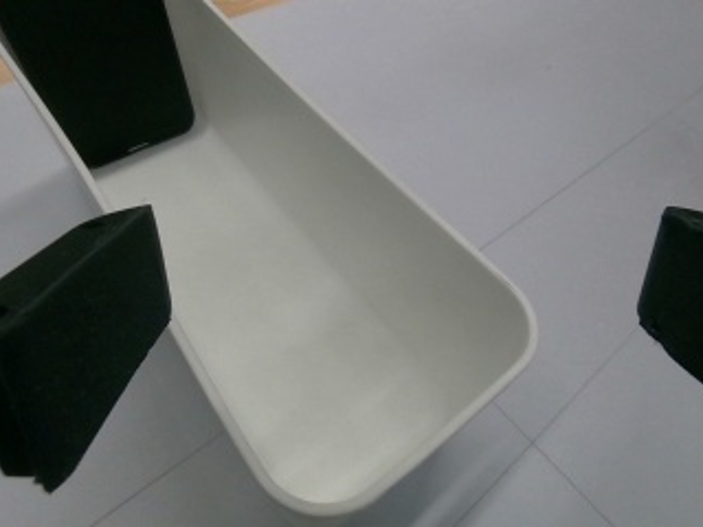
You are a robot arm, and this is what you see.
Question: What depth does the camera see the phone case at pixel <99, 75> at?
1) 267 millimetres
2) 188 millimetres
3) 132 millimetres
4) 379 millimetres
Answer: 1) 267 millimetres

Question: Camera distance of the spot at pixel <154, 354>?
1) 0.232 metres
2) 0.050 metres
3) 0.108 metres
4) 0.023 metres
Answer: 1) 0.232 metres

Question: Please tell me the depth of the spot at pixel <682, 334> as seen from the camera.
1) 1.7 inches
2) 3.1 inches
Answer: 2) 3.1 inches

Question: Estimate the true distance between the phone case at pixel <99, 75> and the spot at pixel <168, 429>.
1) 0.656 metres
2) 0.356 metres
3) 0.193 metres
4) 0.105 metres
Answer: 3) 0.193 metres

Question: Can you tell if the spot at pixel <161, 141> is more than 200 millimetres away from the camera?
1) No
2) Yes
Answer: 2) Yes

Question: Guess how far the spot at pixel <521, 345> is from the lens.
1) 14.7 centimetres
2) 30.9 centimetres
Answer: 1) 14.7 centimetres

